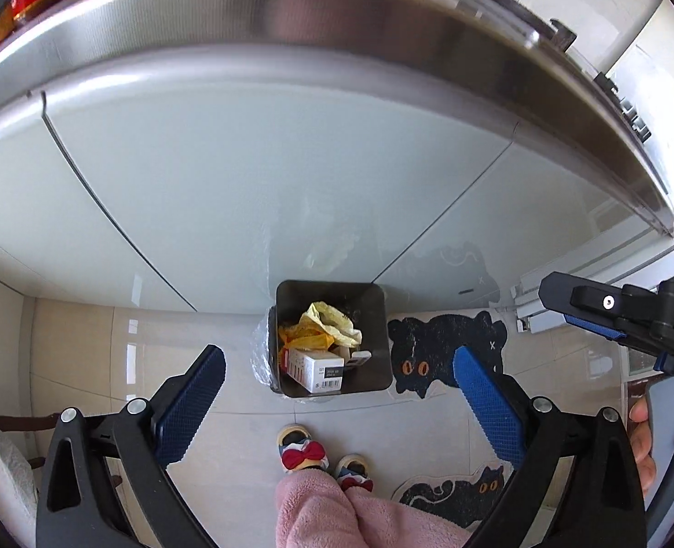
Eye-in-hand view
Work out which of the barcode located at (330, 384) and the dark square trash bin located at (378, 293) is closer to the camera. Answer: The barcode is closer to the camera.
Calculate the distance from the pale yellow bag located at (332, 323) to the orange-yellow soap wrapper located at (307, 340). In mm, please. Answer: Approximately 58 mm.
Estimate the distance that separates the surface at (448, 233) and the barcode located at (330, 384). In mm, please. Answer: They're about 298 mm apart.
Distance of the orange-yellow soap wrapper located at (307, 340) from the lens? In mm, please. Answer: 480 mm, roughly.
